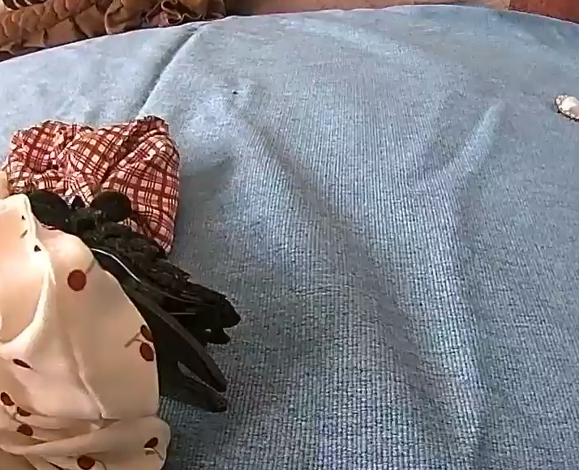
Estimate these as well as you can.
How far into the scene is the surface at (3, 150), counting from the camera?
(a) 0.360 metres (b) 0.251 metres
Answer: (b) 0.251 metres
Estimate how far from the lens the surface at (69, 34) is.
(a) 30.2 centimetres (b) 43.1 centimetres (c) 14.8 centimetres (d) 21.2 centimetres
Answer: (b) 43.1 centimetres
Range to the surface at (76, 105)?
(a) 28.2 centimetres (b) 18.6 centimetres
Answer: (a) 28.2 centimetres
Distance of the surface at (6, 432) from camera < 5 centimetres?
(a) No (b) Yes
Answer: (a) No
